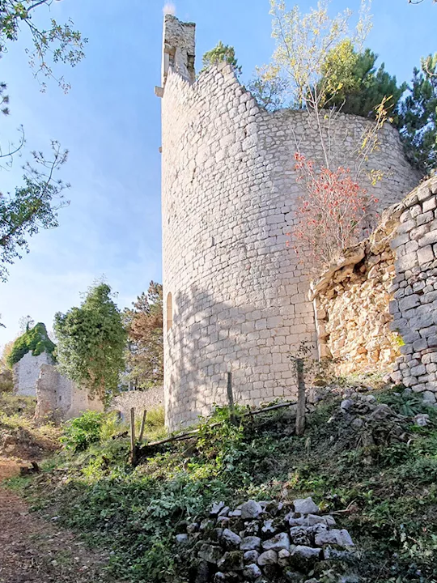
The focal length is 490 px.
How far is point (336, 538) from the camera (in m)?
3.934
